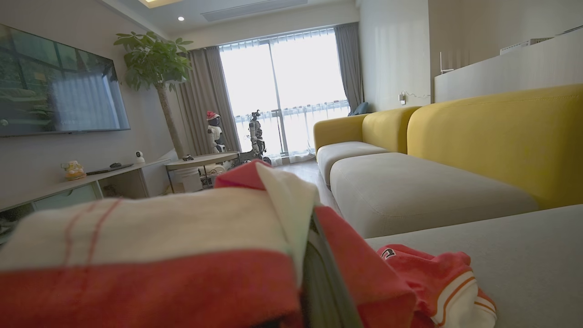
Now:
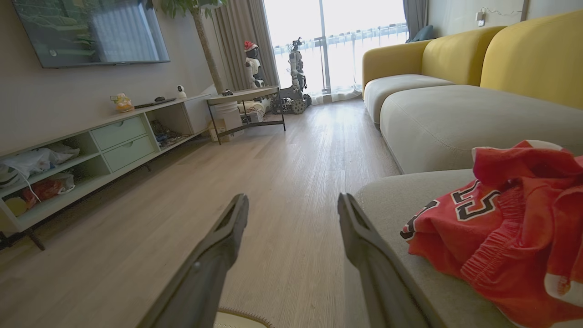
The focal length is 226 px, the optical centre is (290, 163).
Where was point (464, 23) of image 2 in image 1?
[391, 102]
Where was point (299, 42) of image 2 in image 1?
[257, 113]
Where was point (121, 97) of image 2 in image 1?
[73, 164]
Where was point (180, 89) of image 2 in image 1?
[139, 155]
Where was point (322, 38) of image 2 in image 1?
[278, 110]
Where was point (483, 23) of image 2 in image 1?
[404, 102]
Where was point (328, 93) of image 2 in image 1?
[286, 155]
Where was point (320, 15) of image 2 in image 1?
[276, 91]
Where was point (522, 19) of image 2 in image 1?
[431, 101]
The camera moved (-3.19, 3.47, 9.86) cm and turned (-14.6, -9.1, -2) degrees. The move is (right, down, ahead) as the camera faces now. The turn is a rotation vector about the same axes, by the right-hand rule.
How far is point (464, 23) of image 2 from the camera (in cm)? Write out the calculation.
Same point in image 1: (391, 102)
Lens distortion: too large to triangulate
Estimated depth ~ 205.6 cm
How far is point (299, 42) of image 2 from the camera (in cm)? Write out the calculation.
Same point in image 1: (257, 113)
Lens distortion: small
With the camera's turn undone = (257, 113) rotated by (14.6, 9.1, 2) degrees = (295, 48)
Parallax in y = 48 - 42 = 6 px, too small to triangulate
Estimated depth ~ 320.3 cm
